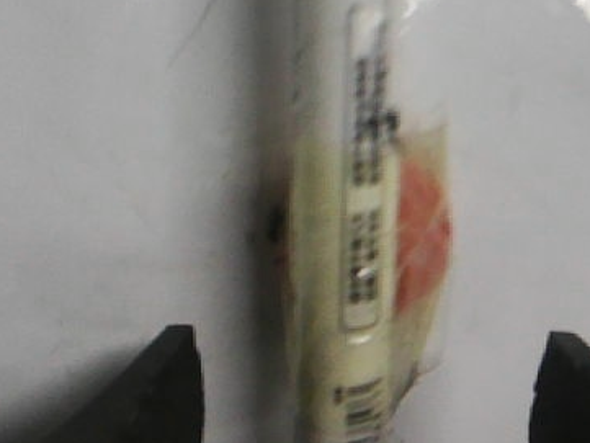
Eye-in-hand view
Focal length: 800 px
The gap between the jaw tips and the marker seen at (350,208) is about 0.03 m.
